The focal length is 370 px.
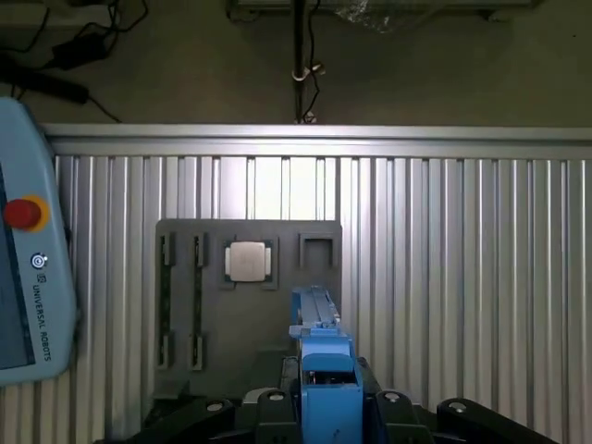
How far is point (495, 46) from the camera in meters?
1.250

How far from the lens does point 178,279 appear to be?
15.56 inches

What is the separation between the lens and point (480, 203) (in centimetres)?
41.1

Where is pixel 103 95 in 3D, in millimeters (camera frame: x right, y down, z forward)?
(-657, -447, 1233)

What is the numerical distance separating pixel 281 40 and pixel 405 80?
0.445 meters

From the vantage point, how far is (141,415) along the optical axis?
39.9 centimetres

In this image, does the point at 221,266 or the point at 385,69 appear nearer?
the point at 221,266

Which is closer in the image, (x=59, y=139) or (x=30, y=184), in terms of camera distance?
(x=30, y=184)

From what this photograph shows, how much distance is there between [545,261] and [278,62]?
108.2cm

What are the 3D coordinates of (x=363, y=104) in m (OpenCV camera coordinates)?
(0.228, -0.411, 1.222)

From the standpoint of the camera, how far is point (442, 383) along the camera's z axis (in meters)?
0.405

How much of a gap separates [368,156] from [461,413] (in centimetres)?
34.7

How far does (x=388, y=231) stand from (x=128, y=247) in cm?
29.4

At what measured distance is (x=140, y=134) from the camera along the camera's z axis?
0.408 meters

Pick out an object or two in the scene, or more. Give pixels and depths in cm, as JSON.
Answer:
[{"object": "floor", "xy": [445, 75], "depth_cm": 123.7}]

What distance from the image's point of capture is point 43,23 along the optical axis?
48.56 inches

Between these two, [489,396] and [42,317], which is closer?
[42,317]

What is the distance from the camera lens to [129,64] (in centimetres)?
123.7
